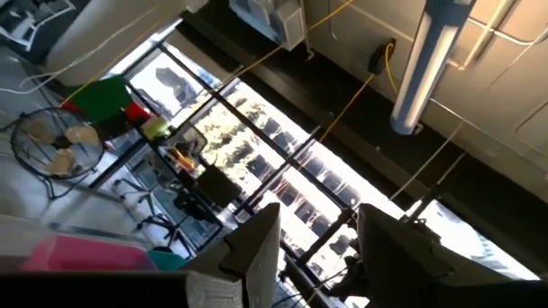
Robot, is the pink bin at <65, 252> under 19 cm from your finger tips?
No
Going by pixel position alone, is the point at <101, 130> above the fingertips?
Yes
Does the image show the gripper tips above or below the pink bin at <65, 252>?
Above
